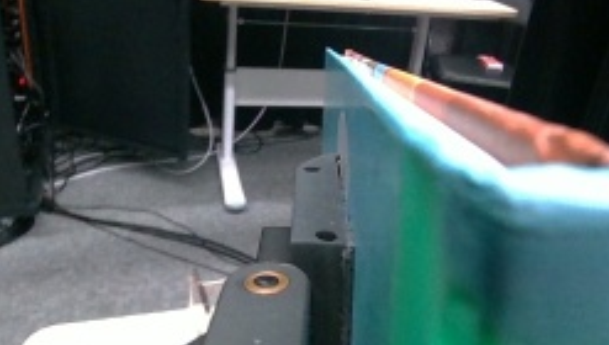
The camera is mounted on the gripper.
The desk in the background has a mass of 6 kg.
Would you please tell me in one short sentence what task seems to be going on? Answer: The gripper seems to be holding or handling a thin, flat teal object.
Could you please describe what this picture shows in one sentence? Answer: A dark gripper is next to a thin teal and green object with an orange-brown inner side, in a room with grey carpet, cables and a light-topped desk.
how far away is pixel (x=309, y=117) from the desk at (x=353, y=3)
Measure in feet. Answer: Best guess: 3 ft.
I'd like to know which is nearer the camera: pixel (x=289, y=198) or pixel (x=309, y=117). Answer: Pixel (x=289, y=198) is the nearer one.
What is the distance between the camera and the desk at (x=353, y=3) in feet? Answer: 5 ft or so.
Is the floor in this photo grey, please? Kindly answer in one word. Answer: Yes
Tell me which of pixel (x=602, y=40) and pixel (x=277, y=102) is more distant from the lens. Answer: Pixel (x=277, y=102), by depth.
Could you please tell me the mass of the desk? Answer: The desk has a mass of 6 kg.
